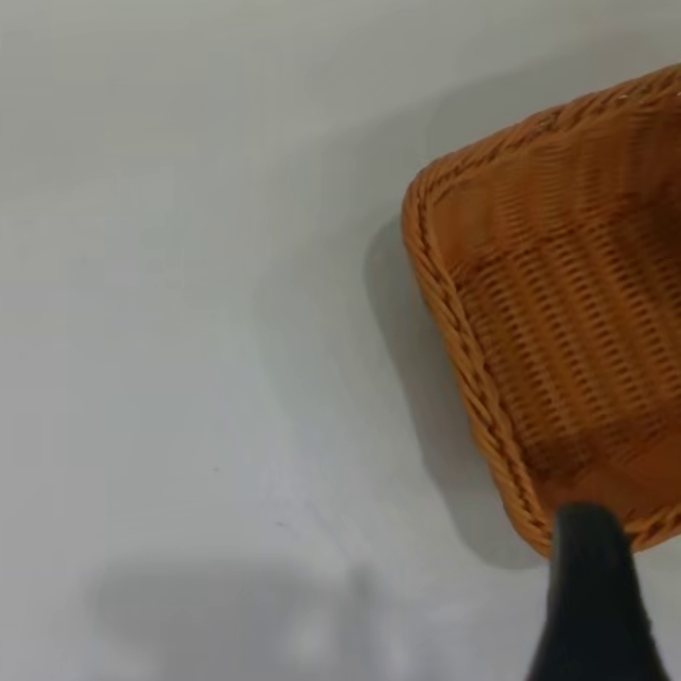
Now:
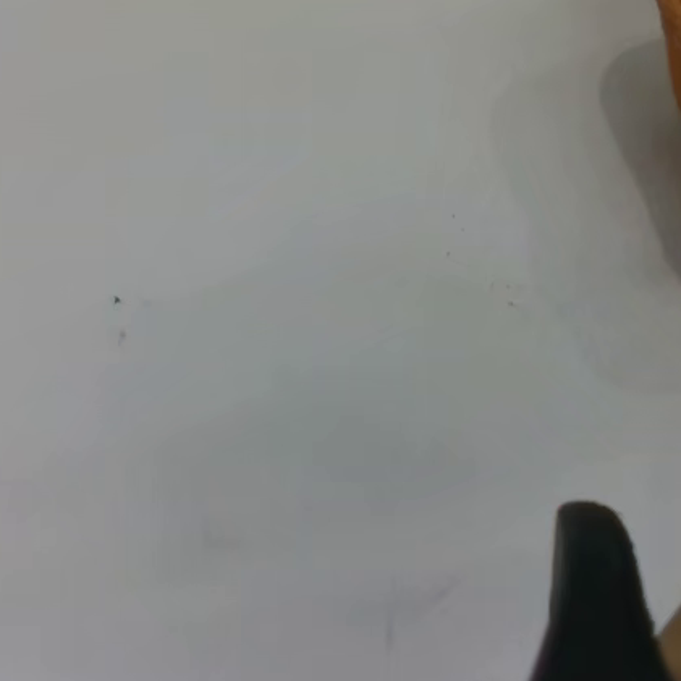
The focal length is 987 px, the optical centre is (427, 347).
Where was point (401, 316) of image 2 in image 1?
[169, 543]
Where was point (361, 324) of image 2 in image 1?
[128, 555]
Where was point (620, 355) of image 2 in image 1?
[381, 571]
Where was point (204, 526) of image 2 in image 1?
out of view
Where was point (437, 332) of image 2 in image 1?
[206, 559]
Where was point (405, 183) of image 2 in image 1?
[167, 386]
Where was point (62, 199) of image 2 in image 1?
out of view
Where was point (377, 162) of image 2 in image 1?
[137, 361]
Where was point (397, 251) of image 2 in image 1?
[162, 468]
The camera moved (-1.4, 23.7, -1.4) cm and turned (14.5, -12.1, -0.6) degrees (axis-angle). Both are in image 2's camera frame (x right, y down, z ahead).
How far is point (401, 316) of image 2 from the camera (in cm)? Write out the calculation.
In image 1: (169, 543)
Lens distortion: small
Without the rotation = (169, 543) rotated by (-14.5, 12.1, 0.6) degrees = (368, 810)
Shift in y = 810 − 316 = 494 px
Pixels from centre = 810 − 347 = 463 px
Depth = (focal length × move down − pixels from centre × move ahead) / shift = (987 × 23.7 − 463 × (-1.4)) / 494 = (23391.9 − (-648.2)) / 494 = 24040.1 / 494 = 48.7 cm
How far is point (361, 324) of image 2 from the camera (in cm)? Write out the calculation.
In image 1: (128, 555)
Lens distortion: small
Without the rotation = (128, 555) rotated by (-14.5, 12.1, 0.6) degrees = (326, 820)
Shift in y = 820 − 324 = 496 px
Pixels from centre = 820 − 347 = 473 px
Depth = (focal length × move down − pixels from centre × move ahead) / shift = (987 × 23.7 − 473 × (-1.4)) / 496 = (23391.9 − (-662.2)) / 496 = 24054.1 / 496 = 48.5 cm
